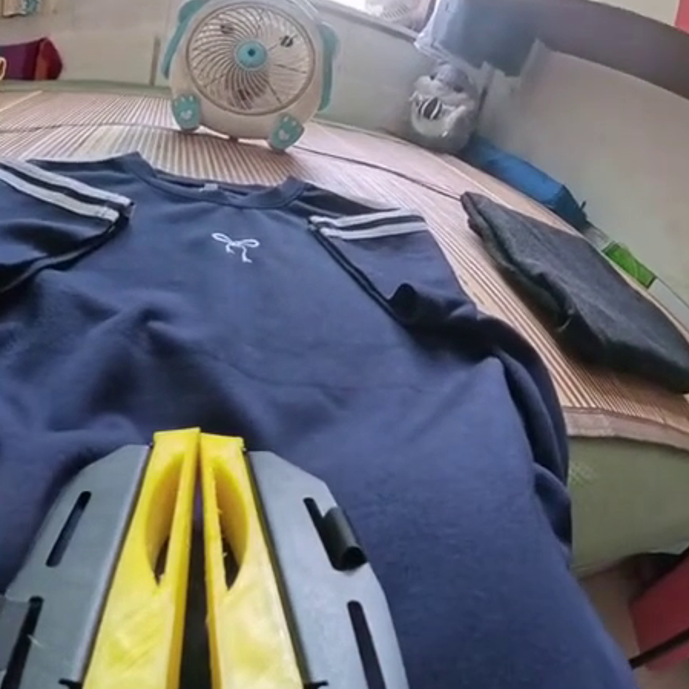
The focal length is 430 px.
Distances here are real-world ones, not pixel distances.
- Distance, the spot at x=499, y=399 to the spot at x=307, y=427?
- 13.4 centimeters
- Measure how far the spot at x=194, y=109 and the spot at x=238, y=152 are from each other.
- 13.8 centimeters
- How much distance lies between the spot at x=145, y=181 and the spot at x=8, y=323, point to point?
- 29.2 centimeters
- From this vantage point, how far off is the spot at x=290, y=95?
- 78.1 centimeters
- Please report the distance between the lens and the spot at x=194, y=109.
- 73.9 centimeters
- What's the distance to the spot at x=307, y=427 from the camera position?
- 24.3 centimeters
